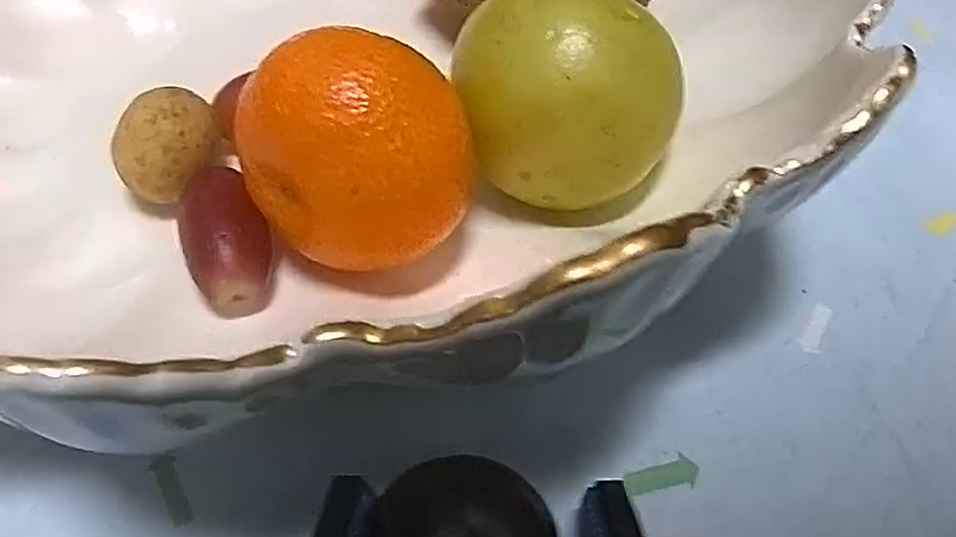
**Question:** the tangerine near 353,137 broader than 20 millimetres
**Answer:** yes

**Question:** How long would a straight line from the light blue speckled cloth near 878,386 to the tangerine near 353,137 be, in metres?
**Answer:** 0.116

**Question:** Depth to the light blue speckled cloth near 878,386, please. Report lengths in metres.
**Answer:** 0.142

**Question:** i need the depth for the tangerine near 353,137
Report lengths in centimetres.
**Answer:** 12.2

